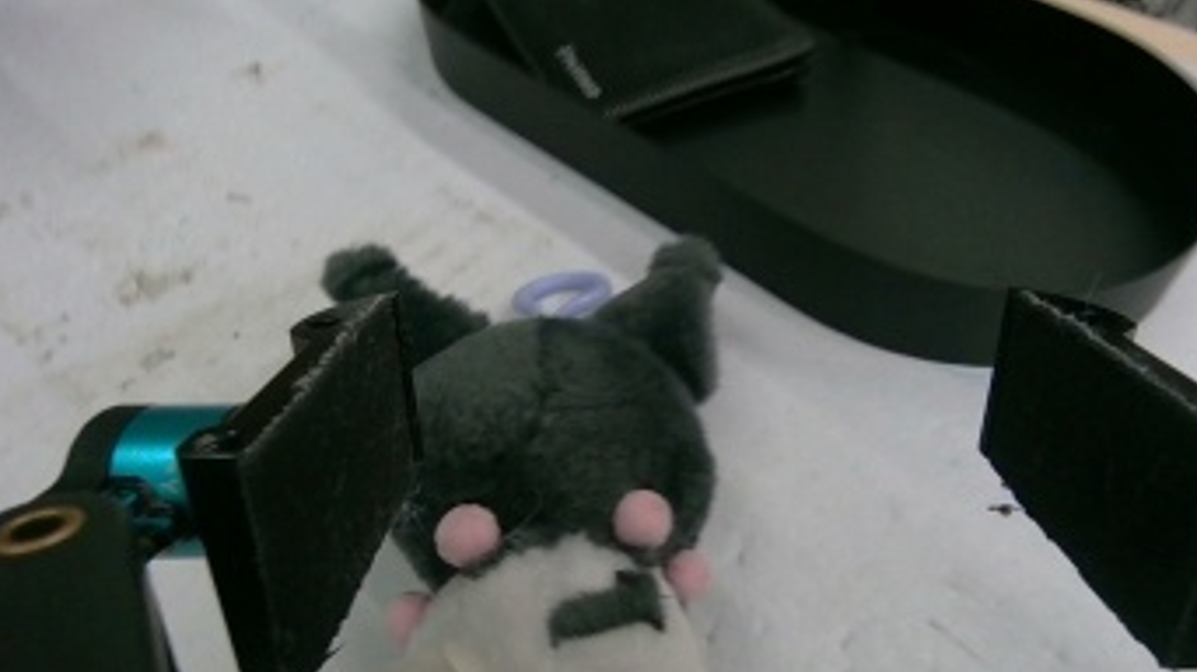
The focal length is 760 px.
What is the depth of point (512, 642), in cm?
10.6
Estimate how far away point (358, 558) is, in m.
0.09
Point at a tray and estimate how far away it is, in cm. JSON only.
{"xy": [988, 155], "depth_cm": 25.9}
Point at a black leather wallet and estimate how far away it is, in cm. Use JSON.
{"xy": [652, 36], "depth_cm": 27.2}
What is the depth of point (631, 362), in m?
0.14
